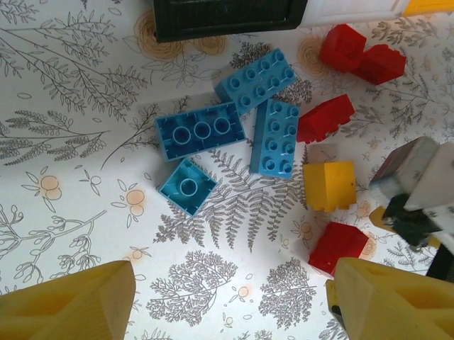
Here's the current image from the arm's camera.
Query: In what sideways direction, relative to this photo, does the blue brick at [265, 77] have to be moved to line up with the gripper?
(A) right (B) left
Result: (B) left
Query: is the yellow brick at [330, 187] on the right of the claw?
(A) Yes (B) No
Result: (A) Yes
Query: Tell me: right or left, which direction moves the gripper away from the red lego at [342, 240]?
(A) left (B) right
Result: (A) left
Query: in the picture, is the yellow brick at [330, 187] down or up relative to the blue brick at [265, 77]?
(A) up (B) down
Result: (B) down
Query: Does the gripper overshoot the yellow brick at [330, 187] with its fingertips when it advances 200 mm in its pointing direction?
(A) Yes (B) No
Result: (A) Yes
